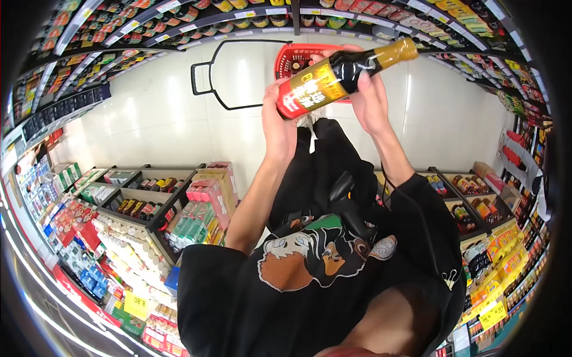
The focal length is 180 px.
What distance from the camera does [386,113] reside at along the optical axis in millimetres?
238

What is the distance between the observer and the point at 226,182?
4.139 feet

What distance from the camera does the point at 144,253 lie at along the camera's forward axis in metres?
0.763

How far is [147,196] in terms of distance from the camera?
120.2cm

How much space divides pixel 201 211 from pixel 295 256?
934mm

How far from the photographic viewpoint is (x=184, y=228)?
92.3cm

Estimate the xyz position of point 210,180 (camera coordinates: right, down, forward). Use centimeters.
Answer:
(-47.1, 5.3, 119.6)

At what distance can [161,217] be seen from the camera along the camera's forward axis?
93.6 centimetres

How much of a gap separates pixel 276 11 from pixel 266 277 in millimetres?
916

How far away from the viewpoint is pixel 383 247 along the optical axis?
23.7cm

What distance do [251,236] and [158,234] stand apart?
2.811 ft

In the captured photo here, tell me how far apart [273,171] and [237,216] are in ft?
0.415

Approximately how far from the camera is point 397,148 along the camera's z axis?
275 mm

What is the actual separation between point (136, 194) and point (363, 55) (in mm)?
1711

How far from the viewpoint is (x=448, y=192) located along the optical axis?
3.285 feet

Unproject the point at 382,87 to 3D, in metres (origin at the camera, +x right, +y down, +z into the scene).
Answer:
(0.158, -0.131, 0.224)

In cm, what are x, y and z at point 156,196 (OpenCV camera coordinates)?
(-97.9, 18.7, 121.1)
